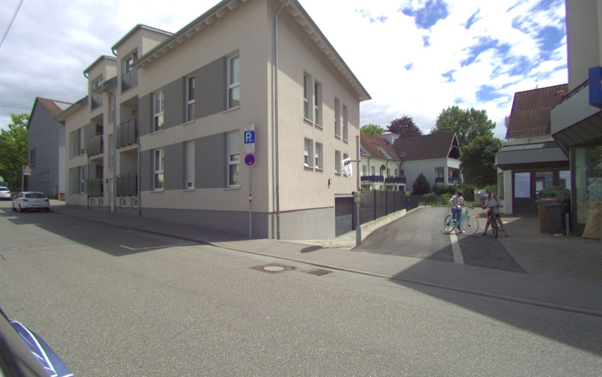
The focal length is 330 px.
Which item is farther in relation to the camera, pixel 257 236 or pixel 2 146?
pixel 2 146

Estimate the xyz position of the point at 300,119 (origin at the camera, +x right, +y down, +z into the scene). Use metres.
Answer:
(-0.05, -2.78, 13.42)

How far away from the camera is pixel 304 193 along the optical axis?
44.7 feet

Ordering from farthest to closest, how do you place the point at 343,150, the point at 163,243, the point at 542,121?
the point at 542,121
the point at 343,150
the point at 163,243

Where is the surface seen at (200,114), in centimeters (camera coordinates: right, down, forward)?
(-419, -300, 1359)

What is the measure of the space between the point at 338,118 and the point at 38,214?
20790 millimetres

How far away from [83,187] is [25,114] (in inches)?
1921

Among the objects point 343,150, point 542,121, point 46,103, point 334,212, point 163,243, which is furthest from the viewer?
point 46,103

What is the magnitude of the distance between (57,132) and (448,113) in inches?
2661

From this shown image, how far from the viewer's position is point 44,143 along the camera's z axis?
42.7 meters

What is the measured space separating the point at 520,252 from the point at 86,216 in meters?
21.0

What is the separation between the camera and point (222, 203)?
12.6 meters

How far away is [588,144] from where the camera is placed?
905 centimetres

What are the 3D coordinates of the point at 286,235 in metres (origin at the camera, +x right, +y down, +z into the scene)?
(-0.53, 1.71, 12.07)

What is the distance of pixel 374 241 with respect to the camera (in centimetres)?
949

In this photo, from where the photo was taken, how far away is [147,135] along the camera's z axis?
17048 millimetres

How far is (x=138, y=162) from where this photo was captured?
2056 centimetres

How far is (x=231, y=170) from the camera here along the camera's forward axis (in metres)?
12.8

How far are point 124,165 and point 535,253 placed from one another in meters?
20.7

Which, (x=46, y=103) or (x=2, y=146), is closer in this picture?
(x=46, y=103)

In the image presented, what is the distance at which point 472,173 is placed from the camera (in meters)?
44.3

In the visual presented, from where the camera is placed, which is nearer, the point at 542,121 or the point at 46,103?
the point at 542,121

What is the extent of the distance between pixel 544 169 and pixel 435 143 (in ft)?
123
